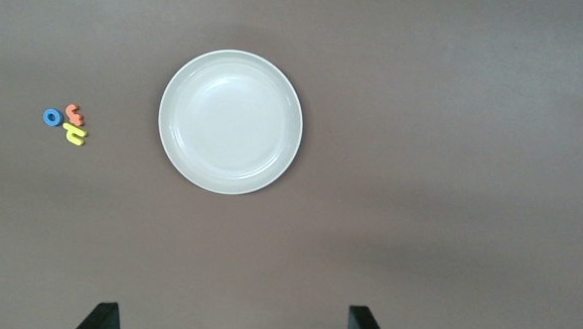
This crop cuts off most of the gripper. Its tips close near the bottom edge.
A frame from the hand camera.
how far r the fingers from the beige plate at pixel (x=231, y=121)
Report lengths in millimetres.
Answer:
414
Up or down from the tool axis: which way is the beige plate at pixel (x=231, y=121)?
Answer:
up
